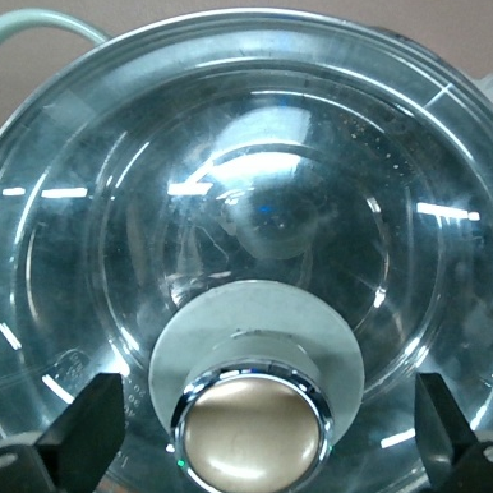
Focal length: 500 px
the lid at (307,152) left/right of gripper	Right.
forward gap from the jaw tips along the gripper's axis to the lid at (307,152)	3.9 centimetres.
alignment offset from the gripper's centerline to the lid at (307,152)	1.2 centimetres right; 7.6 centimetres up.
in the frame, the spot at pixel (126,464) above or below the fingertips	Below.
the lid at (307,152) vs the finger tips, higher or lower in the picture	Higher.
